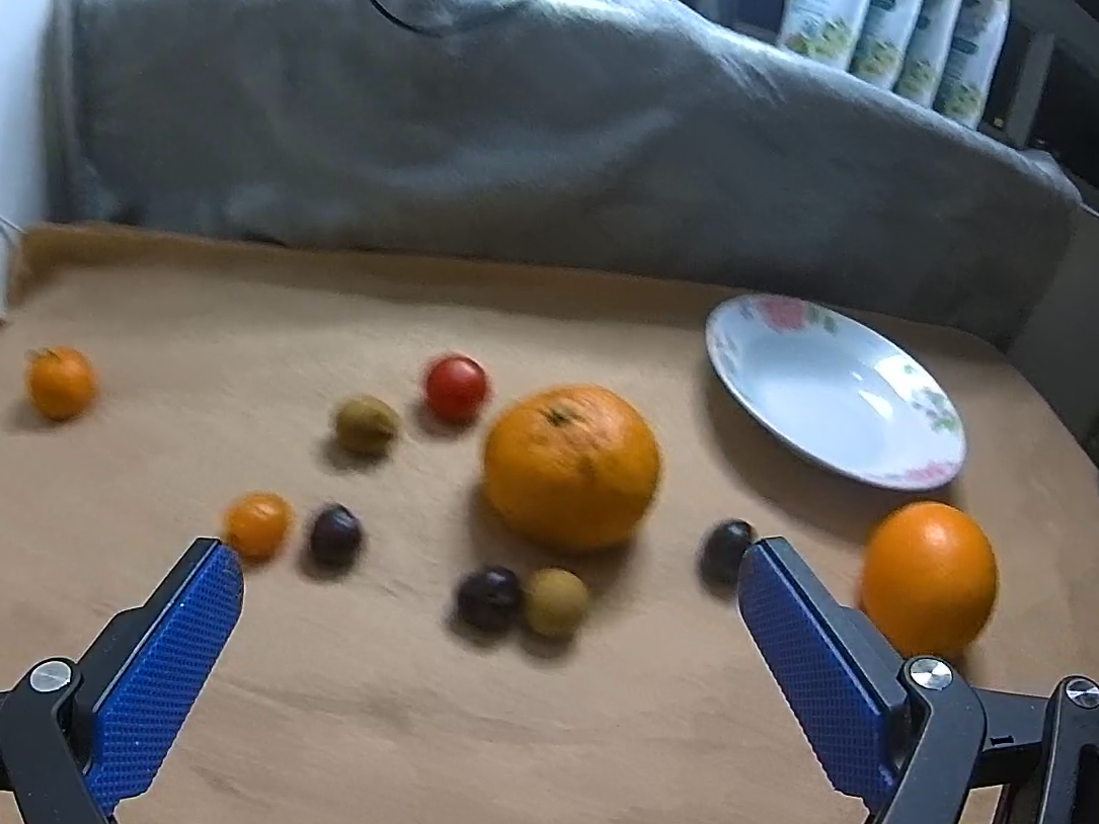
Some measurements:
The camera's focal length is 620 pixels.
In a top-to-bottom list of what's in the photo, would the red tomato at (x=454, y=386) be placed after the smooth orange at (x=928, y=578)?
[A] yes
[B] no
B
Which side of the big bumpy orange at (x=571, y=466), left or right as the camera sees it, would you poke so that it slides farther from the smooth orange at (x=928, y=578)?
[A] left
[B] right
B
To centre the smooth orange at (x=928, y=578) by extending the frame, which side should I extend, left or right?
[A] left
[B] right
B
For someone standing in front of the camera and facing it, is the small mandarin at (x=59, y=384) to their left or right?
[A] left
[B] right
B
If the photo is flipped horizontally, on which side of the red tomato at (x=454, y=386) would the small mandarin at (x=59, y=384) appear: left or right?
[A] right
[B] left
A
